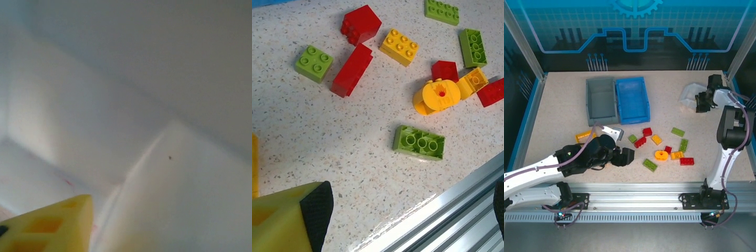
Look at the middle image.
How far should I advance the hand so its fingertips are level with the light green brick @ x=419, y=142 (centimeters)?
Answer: Still 18.3 centimeters.
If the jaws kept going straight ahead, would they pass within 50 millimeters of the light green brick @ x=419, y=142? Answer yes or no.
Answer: no
